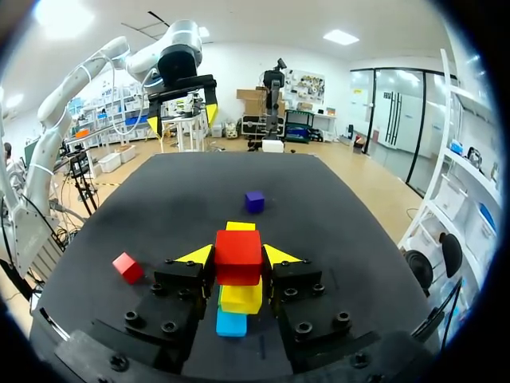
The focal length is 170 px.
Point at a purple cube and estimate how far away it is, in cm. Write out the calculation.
Location: (253, 199)
Opposite edges: (255, 191), (255, 213)
Apparent size = 213 - 191 = 22 px
Physical size: about 4.3 cm
Depth = focal length * physical size / apparent size = 170 * 4.3 / 22 = 33.2 cm
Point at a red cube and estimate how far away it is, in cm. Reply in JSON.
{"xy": [237, 249], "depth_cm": 10.4}
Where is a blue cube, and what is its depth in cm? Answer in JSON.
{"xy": [231, 325], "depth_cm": 12.3}
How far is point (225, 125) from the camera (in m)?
3.73
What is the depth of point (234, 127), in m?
3.71
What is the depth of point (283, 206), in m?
0.35
